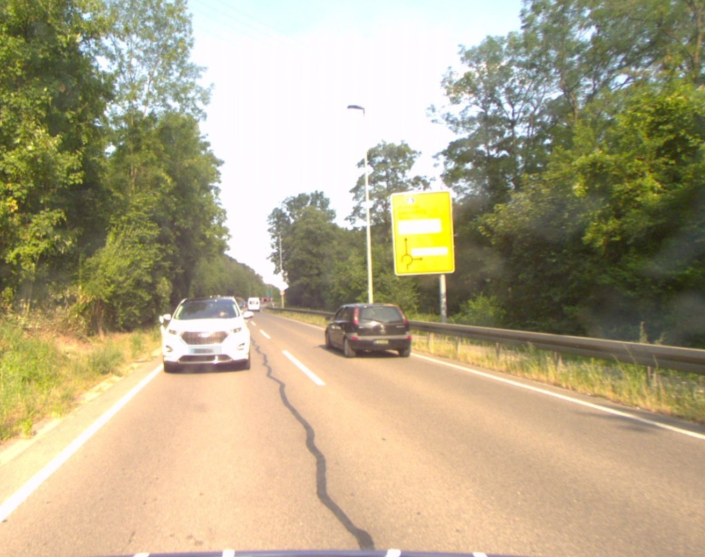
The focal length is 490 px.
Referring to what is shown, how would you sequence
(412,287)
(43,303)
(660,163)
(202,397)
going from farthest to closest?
(412,287), (43,303), (660,163), (202,397)

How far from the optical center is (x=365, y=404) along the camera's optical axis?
309 inches

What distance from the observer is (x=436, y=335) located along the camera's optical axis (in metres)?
9.47

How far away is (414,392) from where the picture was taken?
8.88 m

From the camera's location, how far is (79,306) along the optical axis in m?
13.9

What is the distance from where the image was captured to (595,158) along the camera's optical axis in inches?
529

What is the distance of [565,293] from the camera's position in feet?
51.3

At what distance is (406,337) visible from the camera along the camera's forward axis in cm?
929

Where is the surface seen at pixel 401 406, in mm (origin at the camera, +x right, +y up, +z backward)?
(650, -1969, -7800)

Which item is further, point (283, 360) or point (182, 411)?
point (283, 360)

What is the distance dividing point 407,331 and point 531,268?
9.19 meters

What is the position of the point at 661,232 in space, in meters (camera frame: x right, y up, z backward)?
(6.82, 1.00, -13.68)

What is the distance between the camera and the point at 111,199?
73.4ft

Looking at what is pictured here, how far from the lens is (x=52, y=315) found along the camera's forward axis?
45.1ft

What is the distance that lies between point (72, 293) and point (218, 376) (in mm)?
7907

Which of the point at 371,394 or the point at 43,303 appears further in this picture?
the point at 43,303

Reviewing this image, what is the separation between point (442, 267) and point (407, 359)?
505 inches

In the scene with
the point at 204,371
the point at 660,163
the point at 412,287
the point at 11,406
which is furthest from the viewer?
the point at 412,287

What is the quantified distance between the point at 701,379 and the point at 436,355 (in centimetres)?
360

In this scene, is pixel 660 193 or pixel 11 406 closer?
pixel 11 406

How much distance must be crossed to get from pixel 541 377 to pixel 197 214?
78.0 ft

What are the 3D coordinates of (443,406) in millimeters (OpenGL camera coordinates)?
(1234, -1930, -7764)

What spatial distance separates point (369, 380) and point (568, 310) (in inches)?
362
